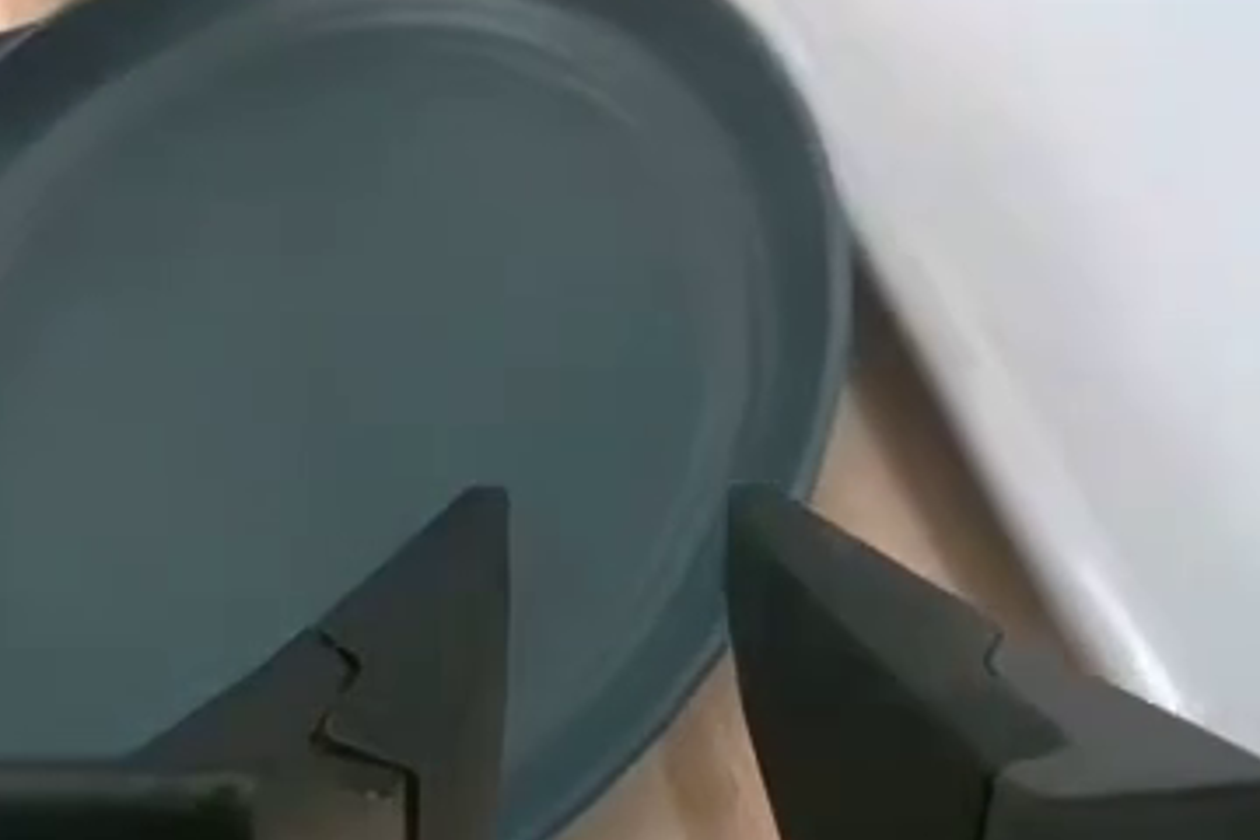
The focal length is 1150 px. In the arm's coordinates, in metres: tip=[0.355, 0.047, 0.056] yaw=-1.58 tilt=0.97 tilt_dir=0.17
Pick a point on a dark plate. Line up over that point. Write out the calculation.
Dark plate: pixel (351, 236)
Spot straight below the gripper: (676, 664)
Gap right in the picture ≈ -0.056 m
Gap up in the picture ≈ 0.089 m
Picture right, in the arm's axes = (cos(yaw), sin(yaw)) = (cos(-1.58), sin(-1.58)) = (-0.009, -1.000)
Picture up, in the arm's axes = (-sin(yaw), cos(yaw)) = (1.000, -0.009)
Move = gap right × picture right + gap up × picture up = -0.056 × (-0.009, -1.000) + 0.089 × (1.000, -0.009) = (0.090, 0.055) m
New position = tip + move = (0.355, 0.047) + (0.090, 0.055) = (0.445, 0.102) m
Length of the move = √(0.090² + 0.055²) = 0.105 m
Lined up before the move (within 0.02 m)? 0.105 ≥ 0.02, so no
